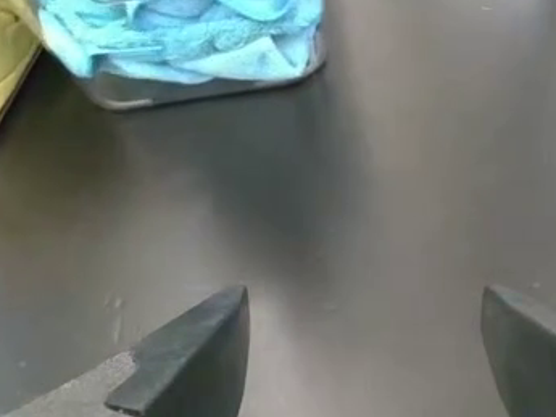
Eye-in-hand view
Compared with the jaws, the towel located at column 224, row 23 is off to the left.
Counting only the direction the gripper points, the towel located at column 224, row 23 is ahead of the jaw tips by 17 centimeters.
